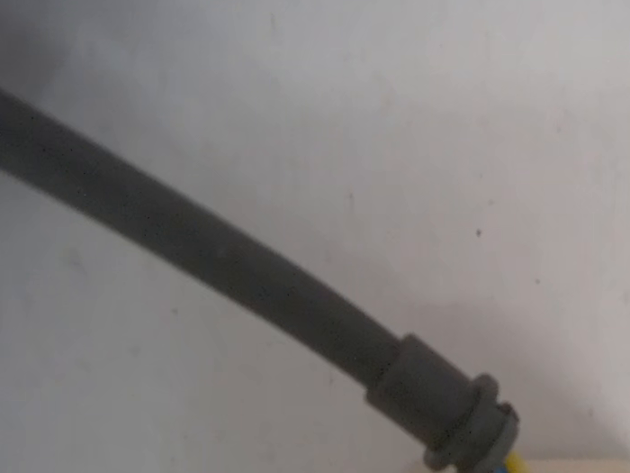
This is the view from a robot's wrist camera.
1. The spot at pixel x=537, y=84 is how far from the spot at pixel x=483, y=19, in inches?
0.5
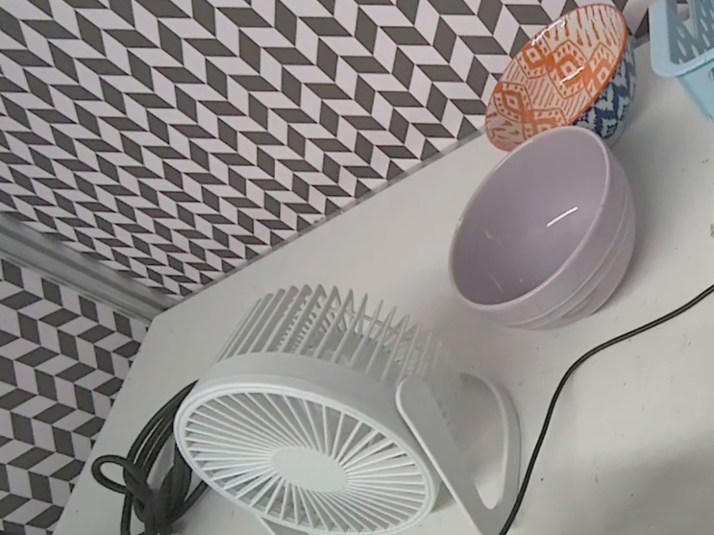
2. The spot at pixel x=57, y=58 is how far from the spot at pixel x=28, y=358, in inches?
13.9
